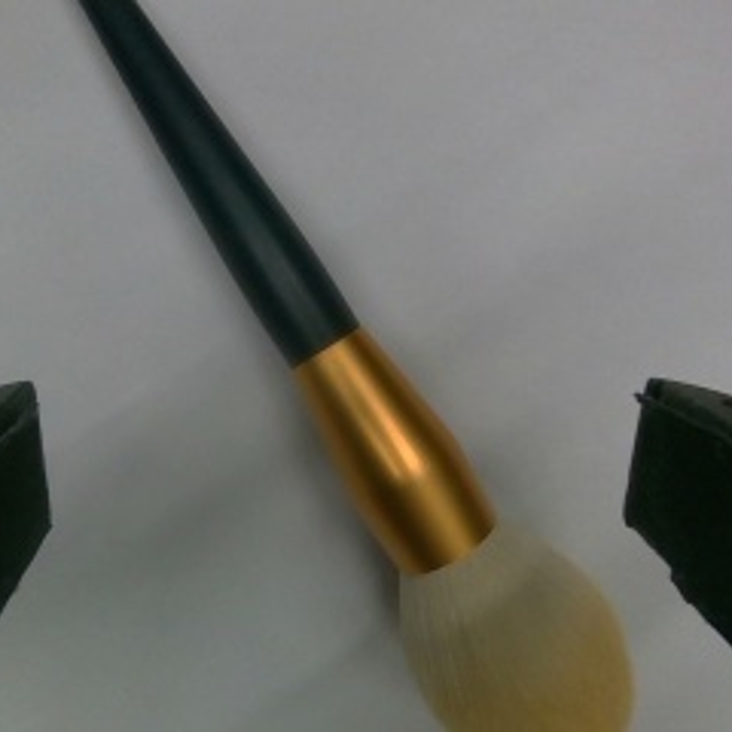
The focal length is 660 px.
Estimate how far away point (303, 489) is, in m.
0.149
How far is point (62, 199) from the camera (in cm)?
14.1
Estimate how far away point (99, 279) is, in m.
0.143
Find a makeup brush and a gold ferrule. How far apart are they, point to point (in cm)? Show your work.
Makeup brush: pixel (510, 632), depth ≈ 11.9 cm
Gold ferrule: pixel (394, 449), depth ≈ 12.7 cm
Gap in the image plane ≈ 3.8 cm
Depth gap = 12.7 - 11.9 = 0.8 cm
Total distance = sqrt(gap in the image plane^2 + depth gap^2) = sqrt(3.8^2 + 0.8^2) = 3.9 cm
